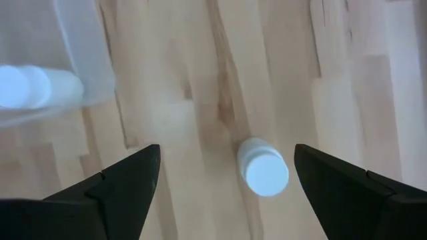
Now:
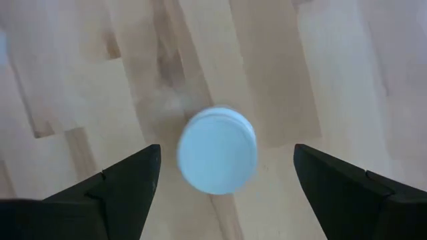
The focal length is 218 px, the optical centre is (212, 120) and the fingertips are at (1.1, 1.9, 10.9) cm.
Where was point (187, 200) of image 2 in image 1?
[227, 199]
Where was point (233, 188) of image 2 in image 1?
[271, 193]
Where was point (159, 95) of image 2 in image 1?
[216, 128]
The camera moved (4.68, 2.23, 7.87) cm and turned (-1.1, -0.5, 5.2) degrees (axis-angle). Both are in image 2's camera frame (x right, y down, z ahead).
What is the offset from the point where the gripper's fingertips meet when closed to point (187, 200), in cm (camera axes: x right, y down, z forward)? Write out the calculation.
In image 1: (227, 199)
Lens distortion: small
Without the rotation = (227, 199) rotated by (1.1, 0.5, -5.2) degrees = (236, 193)
Parallax in x = 236 - 187 = 49 px
Pixels from centre = 236 - 212 = 24 px
Depth = (focal length * move right - pixels from centre * move ahead) / parallax = (218 * 4.68 - 24 * 7.87) / 49 = (1020.24 - 188.88) / 49 = 831.36 / 49 = 17.0 cm
Right of the camera = (x - centre x) * depth / focal length = (187 - 212) * 17.0 / 218 = -1.9 cm
Down from the camera = (y - centre y) * depth / focal length = (200 - 120) * 17.0 / 218 = 6.2 cm
Offset = (right, down, depth) - fingertips = (-1.9, 6.2, 17.0) - (1.1, 1.9, 10.9) = (-3.0, 4.3, 6.1) cm
Between the fingers? no
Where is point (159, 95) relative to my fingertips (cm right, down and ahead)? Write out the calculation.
In image 1: (216, 128)
Lens distortion: small
Without the rotation = (216, 128) rotated by (1.1, 0.5, -5.2) degrees = (218, 123)
Parallax in x = 218 - 159 = 59 px
Pixels from centre = 218 - 212 = 6 px
Depth = (focal length * move right - pixels from centre * move ahead) / parallax = (218 * 4.68 - 6 * 7.87) / 59 = (1020.24 - 47.22) / 59 = 973.02 / 59 = 16.5 cm
Right of the camera = (x - centre x) * depth / focal length = (159 - 212) * 16.5 / 218 = -4.0 cm
Down from the camera = (y - centre y) * depth / focal length = (95 - 120) * 16.5 / 218 = -1.9 cm
Offset = (right, down, depth) - fingertips = (-4.0, -1.9, 16.5) - (1.1, 1.9, 10.9) = (-5.1, -3.8, 5.6) cm
Between the fingers? no
